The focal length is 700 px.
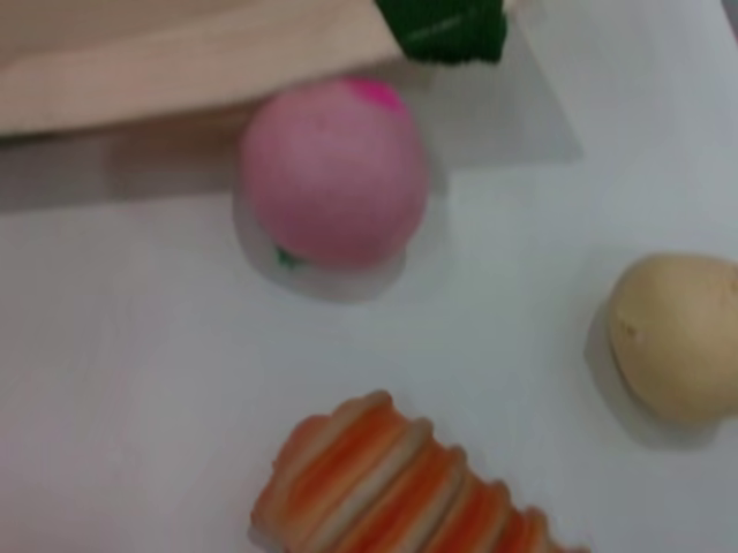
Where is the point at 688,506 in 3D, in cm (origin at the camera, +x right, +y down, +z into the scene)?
(10.9, 8.0, 24.7)

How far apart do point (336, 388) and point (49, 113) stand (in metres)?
0.122

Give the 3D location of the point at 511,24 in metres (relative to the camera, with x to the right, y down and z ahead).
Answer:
(0.062, -0.117, 0.324)

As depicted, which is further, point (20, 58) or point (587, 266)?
point (587, 266)

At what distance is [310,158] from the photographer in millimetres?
203

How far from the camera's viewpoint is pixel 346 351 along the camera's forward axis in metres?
0.236

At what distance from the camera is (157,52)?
221 millimetres

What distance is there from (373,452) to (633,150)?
20.2 centimetres

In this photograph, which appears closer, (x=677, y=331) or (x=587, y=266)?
(x=677, y=331)

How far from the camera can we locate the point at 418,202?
0.217 meters

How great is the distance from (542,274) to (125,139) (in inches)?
6.35

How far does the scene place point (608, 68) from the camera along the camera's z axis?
32.9 centimetres

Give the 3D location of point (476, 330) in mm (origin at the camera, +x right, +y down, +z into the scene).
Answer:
(36, 19, 253)

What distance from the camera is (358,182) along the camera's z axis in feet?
0.668

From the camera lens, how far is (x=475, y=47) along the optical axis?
22.2 centimetres

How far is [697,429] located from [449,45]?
16.6cm

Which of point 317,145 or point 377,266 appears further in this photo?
point 377,266

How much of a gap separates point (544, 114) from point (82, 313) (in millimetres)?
204

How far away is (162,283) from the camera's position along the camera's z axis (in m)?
0.228

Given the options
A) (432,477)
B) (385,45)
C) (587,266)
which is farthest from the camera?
(587,266)

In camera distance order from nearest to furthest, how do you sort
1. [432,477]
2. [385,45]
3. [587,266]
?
[432,477]
[385,45]
[587,266]

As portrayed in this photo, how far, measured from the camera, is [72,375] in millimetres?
209

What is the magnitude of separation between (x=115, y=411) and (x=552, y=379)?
0.148m
